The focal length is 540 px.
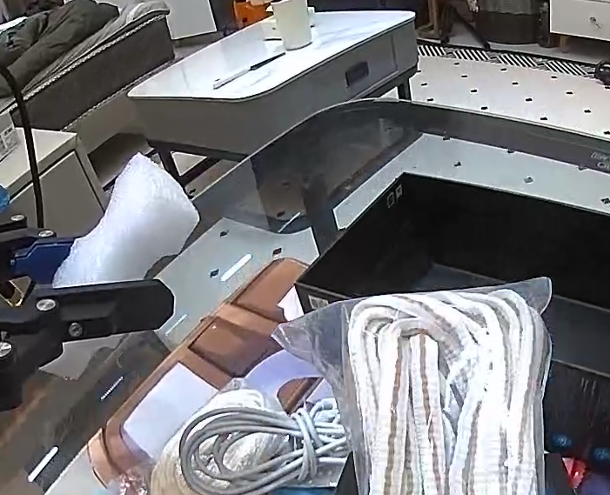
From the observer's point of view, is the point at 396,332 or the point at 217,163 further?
the point at 217,163

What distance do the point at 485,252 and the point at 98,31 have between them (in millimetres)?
1918

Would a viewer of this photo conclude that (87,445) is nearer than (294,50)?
Yes

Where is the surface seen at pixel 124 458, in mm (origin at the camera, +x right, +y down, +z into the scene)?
(-123, 126, 313)

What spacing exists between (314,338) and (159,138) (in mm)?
1367

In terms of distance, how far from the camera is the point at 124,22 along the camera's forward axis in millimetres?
1831

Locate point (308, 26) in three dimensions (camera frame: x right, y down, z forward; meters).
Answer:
(-0.020, -0.540, 1.238)

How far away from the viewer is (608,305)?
290 millimetres

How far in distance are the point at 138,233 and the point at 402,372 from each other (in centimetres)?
11.7

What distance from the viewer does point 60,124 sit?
1730mm

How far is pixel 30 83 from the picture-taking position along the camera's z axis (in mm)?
1640

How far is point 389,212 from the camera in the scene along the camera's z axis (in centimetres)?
33.4

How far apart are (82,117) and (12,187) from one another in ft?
3.974

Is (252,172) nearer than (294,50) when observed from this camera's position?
Yes

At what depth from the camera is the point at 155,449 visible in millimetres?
312

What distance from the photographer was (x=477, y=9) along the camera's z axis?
2.058 metres

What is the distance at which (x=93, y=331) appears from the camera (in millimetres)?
177

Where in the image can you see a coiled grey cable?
(264, 442)
